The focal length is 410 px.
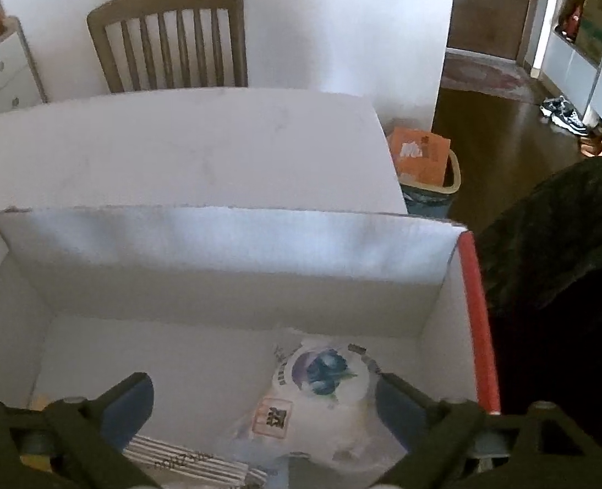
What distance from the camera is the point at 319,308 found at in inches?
9.56

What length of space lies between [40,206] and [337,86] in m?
0.989

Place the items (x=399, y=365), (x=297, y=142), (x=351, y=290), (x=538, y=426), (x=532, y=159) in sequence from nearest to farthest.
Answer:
1. (x=538, y=426)
2. (x=351, y=290)
3. (x=399, y=365)
4. (x=297, y=142)
5. (x=532, y=159)

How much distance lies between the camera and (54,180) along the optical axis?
0.389m

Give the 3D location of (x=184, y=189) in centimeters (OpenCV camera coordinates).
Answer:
(-10.8, -5.3, 36.9)

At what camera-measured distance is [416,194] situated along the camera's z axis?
111.2cm

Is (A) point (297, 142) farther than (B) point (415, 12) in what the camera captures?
No

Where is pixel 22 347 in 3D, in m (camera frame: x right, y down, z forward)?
(-0.190, 0.067, 0.226)

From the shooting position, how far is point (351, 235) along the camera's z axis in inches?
7.78

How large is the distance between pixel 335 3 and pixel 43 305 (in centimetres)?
104.2

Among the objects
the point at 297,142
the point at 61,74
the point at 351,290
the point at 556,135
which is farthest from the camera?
the point at 556,135

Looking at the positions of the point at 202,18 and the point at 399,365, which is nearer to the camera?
the point at 399,365

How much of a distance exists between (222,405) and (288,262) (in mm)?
100

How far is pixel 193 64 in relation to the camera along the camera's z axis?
3.567 ft

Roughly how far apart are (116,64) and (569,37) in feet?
8.256

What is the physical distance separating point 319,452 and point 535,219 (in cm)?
47.1

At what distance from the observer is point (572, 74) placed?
6.446 ft

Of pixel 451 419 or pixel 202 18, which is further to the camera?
pixel 202 18

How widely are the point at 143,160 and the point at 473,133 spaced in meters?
1.839

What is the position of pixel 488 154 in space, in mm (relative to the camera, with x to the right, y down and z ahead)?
(879, -432, 1745)

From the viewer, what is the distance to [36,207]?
0.363 metres

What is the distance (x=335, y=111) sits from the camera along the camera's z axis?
18.15 inches

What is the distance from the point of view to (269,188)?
36.9 centimetres
